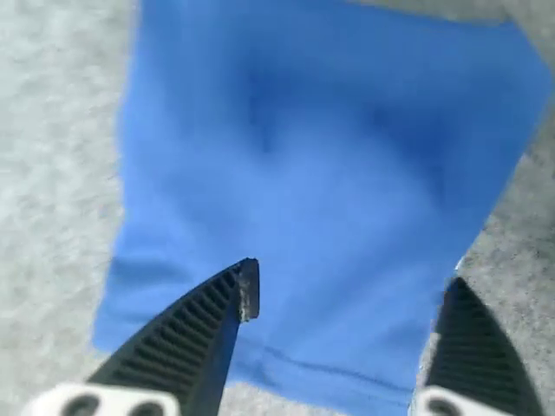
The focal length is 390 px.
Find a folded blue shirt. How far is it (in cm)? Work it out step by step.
Pixel: (329, 156)
Opposite edges: (121, 176), (481, 226)
Size in the image = √((481 − 121)² + (226 − 176)²) = 363 px
Real size ≈ 16.7 cm
Depth = focal length × real size ÷ size in the image = 390 × 16.7 ÷ 363 = 17.9 cm
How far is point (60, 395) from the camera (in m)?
0.071
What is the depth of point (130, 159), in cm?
18.6
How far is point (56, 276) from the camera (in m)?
0.214
